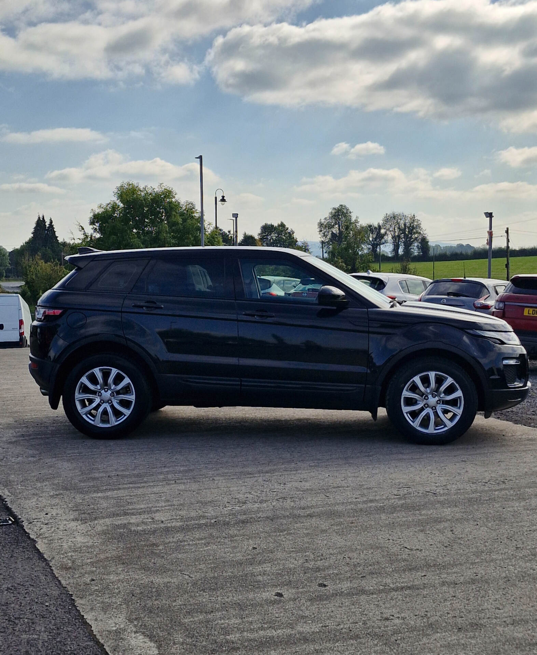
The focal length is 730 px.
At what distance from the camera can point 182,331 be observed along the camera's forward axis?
6.75 m

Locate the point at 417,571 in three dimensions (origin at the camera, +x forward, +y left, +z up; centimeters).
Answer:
(366, -74, -122)

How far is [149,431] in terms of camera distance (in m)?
7.39

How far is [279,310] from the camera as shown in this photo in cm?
668

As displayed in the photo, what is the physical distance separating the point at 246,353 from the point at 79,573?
10.6 feet

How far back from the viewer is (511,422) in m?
7.91

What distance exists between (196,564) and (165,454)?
8.36 feet

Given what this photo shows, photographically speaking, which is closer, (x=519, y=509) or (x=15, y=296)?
(x=519, y=509)

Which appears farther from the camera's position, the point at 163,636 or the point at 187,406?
the point at 187,406

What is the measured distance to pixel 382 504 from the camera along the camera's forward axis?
4.78m

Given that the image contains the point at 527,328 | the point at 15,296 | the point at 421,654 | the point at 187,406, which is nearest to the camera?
the point at 421,654

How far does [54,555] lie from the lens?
392 centimetres

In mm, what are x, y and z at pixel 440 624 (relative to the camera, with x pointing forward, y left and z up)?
(3086, -722, -1250)

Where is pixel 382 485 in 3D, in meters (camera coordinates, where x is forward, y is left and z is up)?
(5.25, -0.81, -1.13)

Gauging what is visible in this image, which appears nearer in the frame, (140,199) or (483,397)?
(483,397)

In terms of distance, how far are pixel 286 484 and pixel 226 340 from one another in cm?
181

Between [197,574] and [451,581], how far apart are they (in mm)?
1237

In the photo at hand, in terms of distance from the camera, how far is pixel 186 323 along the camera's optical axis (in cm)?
675

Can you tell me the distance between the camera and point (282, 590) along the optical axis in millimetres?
3439

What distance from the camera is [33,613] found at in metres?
3.22

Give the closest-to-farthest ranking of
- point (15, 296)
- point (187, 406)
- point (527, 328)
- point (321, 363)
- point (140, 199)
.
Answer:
point (321, 363)
point (187, 406)
point (527, 328)
point (15, 296)
point (140, 199)

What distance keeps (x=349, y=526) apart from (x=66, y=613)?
177cm

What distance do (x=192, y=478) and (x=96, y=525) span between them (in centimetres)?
117
